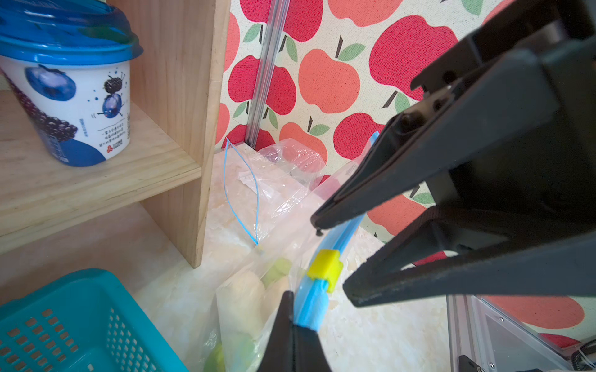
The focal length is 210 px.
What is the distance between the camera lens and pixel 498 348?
456 millimetres

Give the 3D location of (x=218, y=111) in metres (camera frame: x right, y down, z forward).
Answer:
(-0.078, -0.068, 0.213)

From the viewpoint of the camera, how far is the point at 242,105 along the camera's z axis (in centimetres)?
66.4

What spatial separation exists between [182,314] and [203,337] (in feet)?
0.146

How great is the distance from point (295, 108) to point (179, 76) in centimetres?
47.2

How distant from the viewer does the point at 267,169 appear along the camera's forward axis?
639 millimetres

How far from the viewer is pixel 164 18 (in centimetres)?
19.6

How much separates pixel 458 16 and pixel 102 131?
1.913 feet

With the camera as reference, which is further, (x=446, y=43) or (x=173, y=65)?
(x=446, y=43)

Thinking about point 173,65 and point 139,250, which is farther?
point 139,250

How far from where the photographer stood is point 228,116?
2.105 feet

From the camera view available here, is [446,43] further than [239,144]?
No

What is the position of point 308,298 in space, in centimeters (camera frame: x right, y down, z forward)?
(0.6, 4.4, 8.5)

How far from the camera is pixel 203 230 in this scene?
12.58 inches

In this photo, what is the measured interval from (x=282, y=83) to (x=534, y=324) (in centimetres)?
90.1

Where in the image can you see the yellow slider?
(324, 267)

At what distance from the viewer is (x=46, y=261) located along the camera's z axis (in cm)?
30.5

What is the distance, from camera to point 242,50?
0.558 meters
